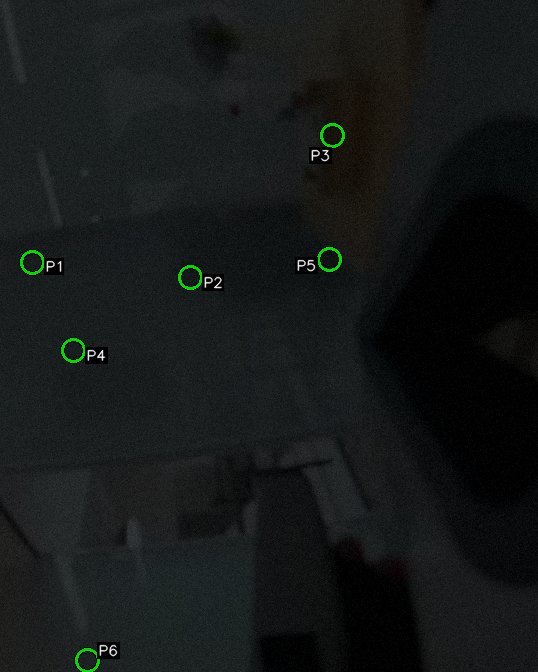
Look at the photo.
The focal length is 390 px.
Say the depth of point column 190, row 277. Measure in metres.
1.3 meters.
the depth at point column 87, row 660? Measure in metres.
1.6 meters.
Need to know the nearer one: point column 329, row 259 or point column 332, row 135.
Point column 332, row 135.
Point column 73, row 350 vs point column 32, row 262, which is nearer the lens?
Point column 32, row 262.
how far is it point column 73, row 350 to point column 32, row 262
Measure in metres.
0.4 meters.
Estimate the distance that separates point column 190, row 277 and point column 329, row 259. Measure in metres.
0.5 meters.
